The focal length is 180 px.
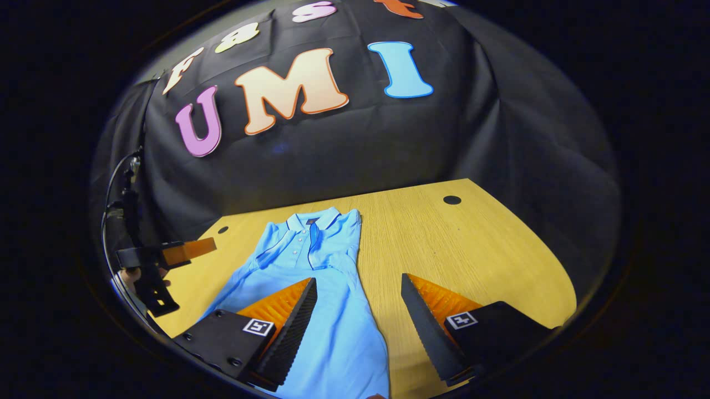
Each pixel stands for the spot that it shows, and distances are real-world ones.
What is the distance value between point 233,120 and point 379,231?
1.980ft

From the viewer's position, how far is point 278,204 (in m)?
0.641

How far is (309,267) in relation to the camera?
1.121 ft

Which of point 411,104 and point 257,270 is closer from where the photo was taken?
point 257,270

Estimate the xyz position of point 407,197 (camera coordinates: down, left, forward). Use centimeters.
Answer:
(-2.5, -16.2, 53.9)

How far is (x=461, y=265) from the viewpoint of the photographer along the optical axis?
0.268 meters

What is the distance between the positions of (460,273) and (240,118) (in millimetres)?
744

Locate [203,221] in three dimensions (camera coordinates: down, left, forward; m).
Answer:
(0.099, 0.743, 0.626)

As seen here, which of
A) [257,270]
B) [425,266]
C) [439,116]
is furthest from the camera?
[439,116]

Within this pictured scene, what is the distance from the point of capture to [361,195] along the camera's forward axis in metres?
0.610

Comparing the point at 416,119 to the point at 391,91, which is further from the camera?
the point at 416,119

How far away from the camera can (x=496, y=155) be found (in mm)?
532

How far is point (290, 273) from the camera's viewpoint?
33.4cm

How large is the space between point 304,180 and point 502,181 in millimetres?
822

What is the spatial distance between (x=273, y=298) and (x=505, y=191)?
2.938ft

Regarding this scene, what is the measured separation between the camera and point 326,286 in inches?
11.48

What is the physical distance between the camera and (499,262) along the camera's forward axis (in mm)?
238

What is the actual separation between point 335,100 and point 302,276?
0.535 m

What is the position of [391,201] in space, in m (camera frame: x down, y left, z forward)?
(-0.007, -0.109, 0.529)

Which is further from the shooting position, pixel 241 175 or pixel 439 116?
pixel 241 175

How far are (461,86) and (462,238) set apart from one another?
580 millimetres

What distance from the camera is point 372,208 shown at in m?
0.520

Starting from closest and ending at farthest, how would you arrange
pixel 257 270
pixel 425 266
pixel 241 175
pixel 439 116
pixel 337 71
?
pixel 425 266 < pixel 257 270 < pixel 337 71 < pixel 439 116 < pixel 241 175
